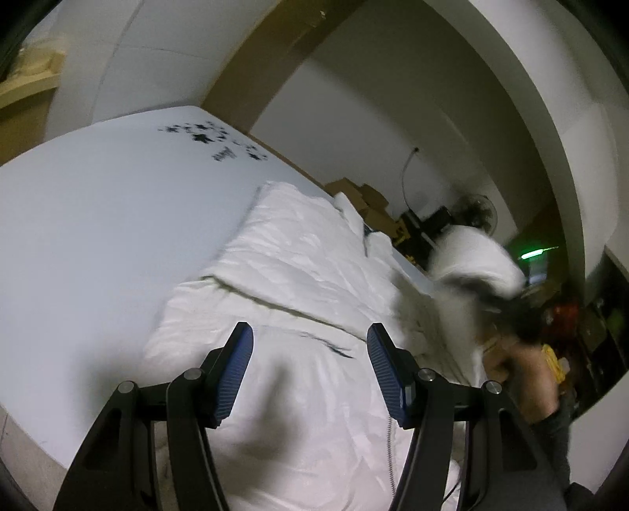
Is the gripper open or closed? The gripper is open, with a wide gap between its fingers.
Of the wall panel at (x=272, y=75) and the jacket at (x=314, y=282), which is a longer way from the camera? The wall panel.
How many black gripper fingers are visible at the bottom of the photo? Two fingers
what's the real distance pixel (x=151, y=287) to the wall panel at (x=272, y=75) 145 cm.
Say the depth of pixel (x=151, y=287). 22 cm.
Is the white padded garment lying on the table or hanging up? It is lying on the table.
